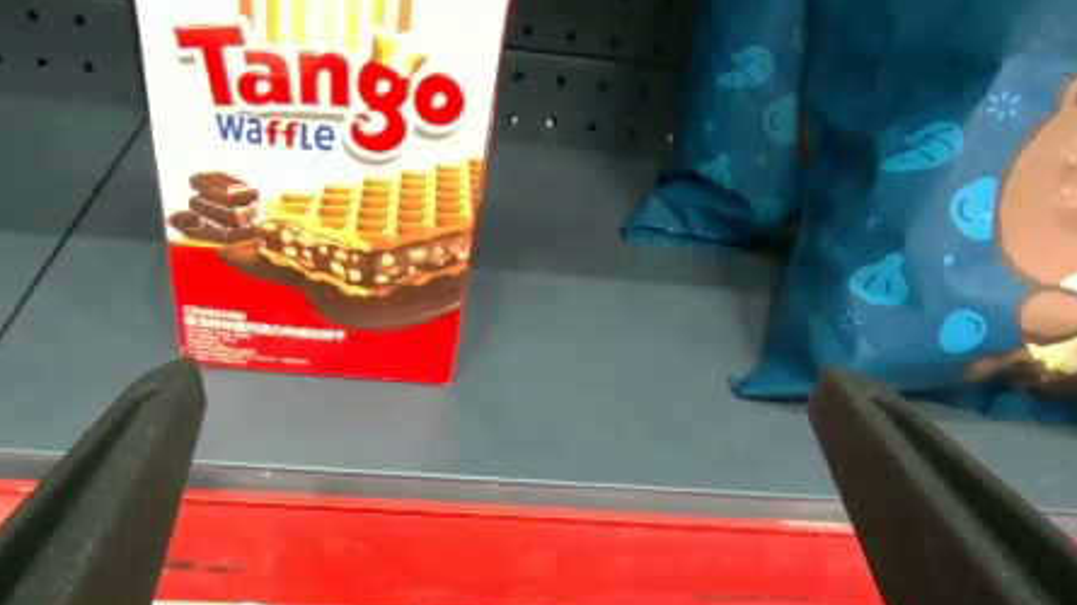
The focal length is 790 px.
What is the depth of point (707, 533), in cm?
28.1
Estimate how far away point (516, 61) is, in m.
0.488
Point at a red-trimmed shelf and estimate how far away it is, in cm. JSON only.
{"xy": [410, 557], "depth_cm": 27.8}
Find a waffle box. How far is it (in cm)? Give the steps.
Position in the image: (320, 182)
Opposite edges: (158, 180), (482, 180)
Apparent size = 482 − 158 = 324 px
Actual size ≈ 10.9 cm
Depth = focal length × actual size / apparent size = 790 × 10.9 / 324 = 26.6 cm
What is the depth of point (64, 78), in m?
0.474
